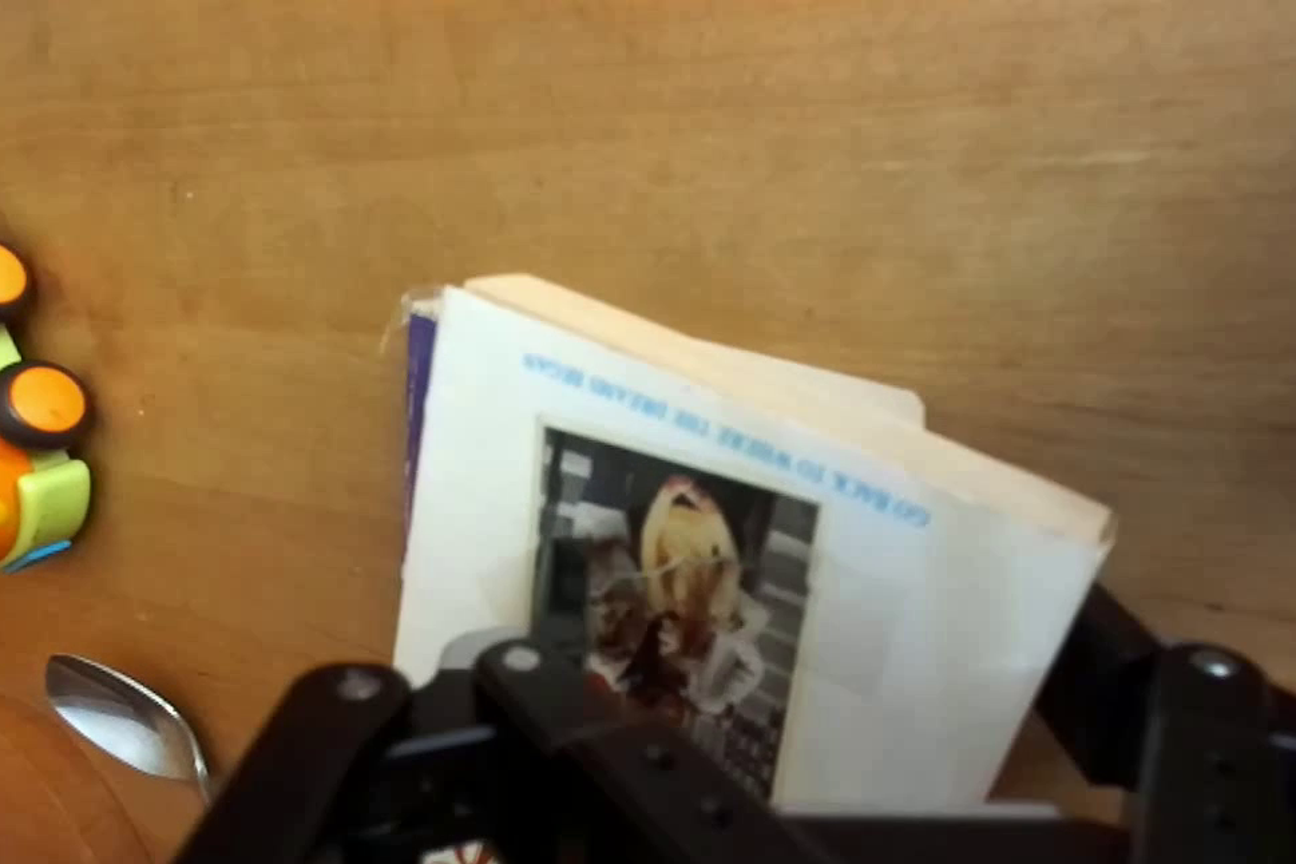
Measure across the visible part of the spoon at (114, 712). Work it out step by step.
Real size ~ 6.7 cm
Edges: (45, 672), (207, 767)
Size in pixels = sqrt((207 - 45)**2 + (767 - 672)**2) = 188 px
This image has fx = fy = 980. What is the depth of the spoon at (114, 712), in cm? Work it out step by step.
Depth = focal length * real size / size in pixels = 980 * 6.7 / 188 = 34.9 cm
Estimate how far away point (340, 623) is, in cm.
28.1
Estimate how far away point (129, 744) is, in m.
0.339
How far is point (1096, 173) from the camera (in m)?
0.152
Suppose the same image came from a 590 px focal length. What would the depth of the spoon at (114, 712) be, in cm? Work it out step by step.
Depth = focal length * real size / size in pixels = 590 * 6.7 / 188 = 21.0 cm
